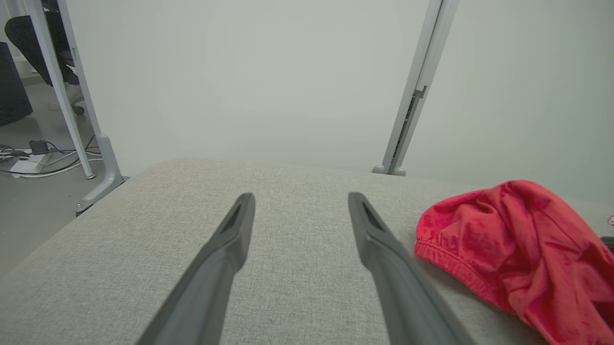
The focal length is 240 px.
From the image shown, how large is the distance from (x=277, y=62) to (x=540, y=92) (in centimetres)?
76.5

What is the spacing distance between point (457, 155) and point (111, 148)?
1.189 m

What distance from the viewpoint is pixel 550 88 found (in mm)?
634

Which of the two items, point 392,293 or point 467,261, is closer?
point 392,293

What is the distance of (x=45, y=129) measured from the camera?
1.367m

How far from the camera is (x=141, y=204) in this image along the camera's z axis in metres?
0.310

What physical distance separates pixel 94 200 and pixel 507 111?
136.3cm

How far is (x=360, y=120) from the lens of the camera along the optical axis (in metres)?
0.723

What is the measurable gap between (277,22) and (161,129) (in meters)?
0.498

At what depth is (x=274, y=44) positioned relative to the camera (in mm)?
626

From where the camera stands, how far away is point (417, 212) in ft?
1.102

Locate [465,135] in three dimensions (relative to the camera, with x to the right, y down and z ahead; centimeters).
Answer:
(50.4, -15.6, 72.4)

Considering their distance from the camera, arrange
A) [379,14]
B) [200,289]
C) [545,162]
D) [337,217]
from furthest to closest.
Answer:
[545,162]
[379,14]
[337,217]
[200,289]

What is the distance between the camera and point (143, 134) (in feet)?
2.571

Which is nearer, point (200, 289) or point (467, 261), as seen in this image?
point (200, 289)

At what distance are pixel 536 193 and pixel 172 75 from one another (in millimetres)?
829

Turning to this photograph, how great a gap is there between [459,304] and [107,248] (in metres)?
0.355

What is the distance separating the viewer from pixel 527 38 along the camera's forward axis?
1.892 feet

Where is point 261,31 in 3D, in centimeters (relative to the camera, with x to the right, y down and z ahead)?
(-11.5, -40.6, 61.2)

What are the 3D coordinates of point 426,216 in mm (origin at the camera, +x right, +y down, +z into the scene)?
(132, 35, 255)

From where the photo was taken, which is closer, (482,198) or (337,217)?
(482,198)

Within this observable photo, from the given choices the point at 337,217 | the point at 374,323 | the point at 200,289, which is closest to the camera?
the point at 200,289

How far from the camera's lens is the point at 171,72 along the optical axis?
673mm
